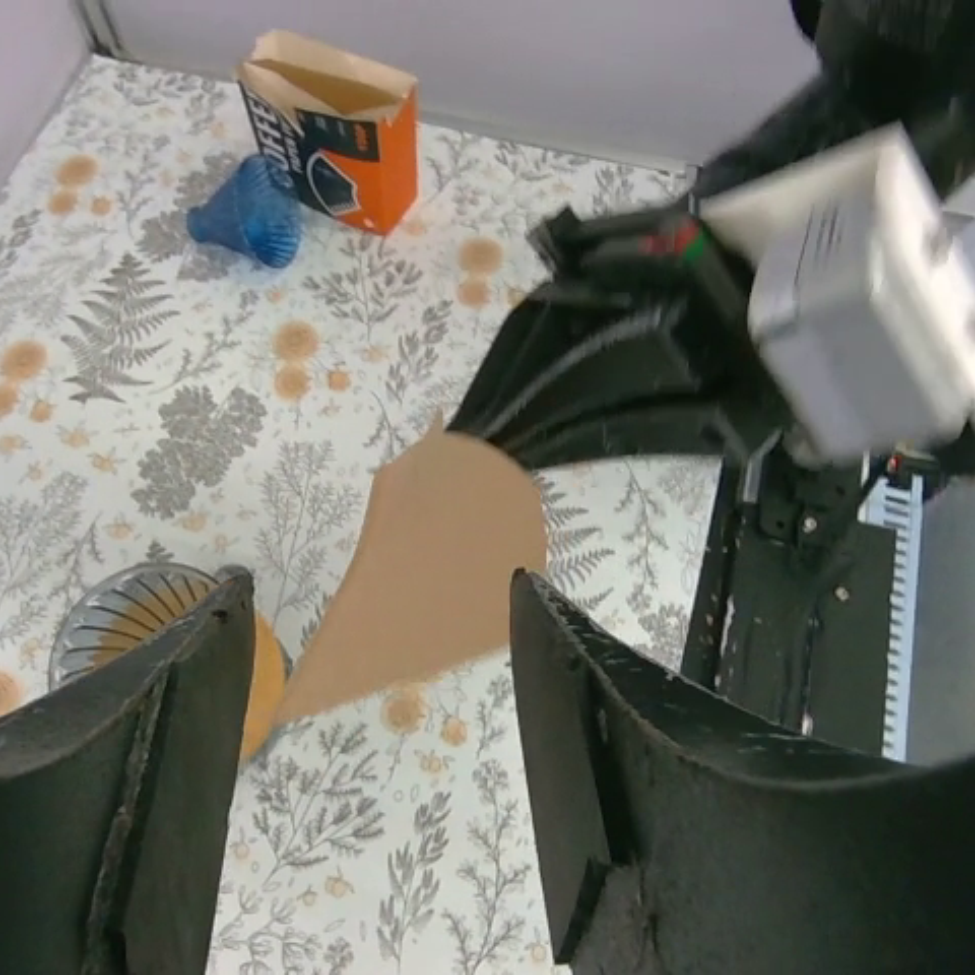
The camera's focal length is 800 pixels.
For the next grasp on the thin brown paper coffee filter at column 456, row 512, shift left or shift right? right
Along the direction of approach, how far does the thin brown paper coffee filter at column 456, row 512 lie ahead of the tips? 7.9 cm
